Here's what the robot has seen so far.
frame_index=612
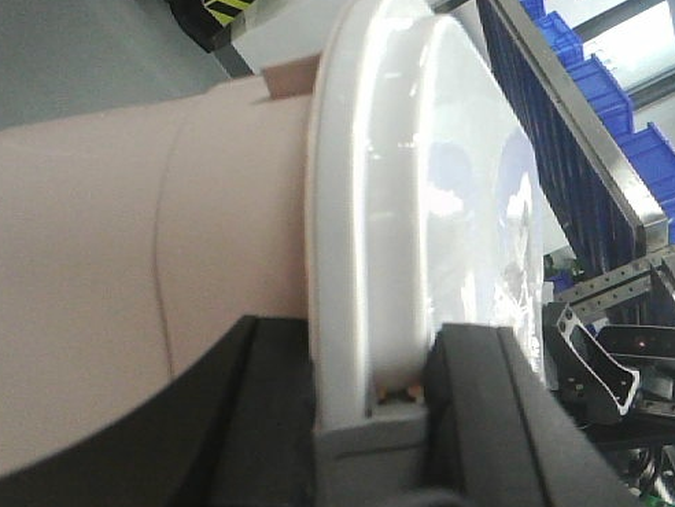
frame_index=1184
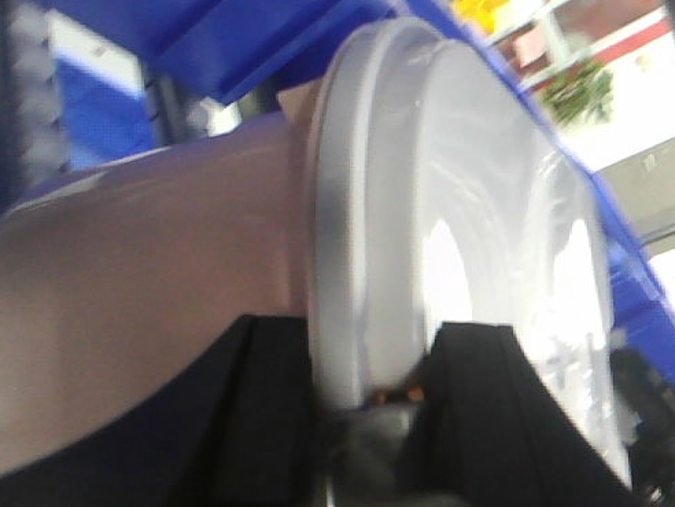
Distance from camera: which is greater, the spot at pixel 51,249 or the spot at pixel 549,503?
The spot at pixel 51,249
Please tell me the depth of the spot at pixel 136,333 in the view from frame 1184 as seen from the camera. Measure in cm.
About 16.3 centimeters
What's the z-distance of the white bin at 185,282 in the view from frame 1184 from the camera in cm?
About 15.9 centimeters
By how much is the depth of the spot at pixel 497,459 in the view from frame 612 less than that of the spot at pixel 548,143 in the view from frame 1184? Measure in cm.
16.1 centimeters
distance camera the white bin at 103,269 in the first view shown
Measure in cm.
About 14.1 centimeters
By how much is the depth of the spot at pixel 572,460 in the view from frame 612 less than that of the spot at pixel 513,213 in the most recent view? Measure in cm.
12.1 centimeters
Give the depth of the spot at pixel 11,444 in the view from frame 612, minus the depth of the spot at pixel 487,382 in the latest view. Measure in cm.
5.1 centimeters
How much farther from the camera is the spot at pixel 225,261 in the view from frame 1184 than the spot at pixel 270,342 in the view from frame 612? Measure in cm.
4.9 centimeters
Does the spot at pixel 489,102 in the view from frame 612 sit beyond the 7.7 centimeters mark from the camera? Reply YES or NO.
YES
